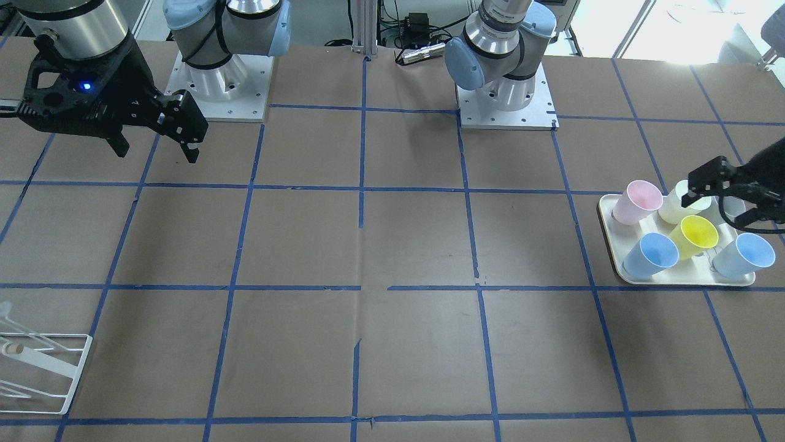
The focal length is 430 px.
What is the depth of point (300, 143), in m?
1.032
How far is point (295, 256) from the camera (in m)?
0.882
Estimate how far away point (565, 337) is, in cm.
82.3
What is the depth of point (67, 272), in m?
0.838
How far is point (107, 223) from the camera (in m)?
0.895
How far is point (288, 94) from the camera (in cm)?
110.3
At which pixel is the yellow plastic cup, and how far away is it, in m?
(696, 234), 0.894 m
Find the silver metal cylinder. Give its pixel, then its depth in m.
(412, 56), 1.171 m
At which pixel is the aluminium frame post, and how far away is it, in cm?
(365, 42), 116.0 cm
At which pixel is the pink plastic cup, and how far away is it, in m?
(639, 197), 0.938 m
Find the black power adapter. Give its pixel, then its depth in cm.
(418, 21), 225.9 cm
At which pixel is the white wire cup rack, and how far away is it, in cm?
(16, 351), 59.9 cm
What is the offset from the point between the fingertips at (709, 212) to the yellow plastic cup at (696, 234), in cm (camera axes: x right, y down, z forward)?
13.5, 4.0, 21.8
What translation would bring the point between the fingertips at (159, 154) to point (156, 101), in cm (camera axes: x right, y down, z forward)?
4.3, -4.5, -8.5
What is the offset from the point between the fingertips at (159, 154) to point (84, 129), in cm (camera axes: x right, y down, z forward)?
2.2, 0.4, -16.7
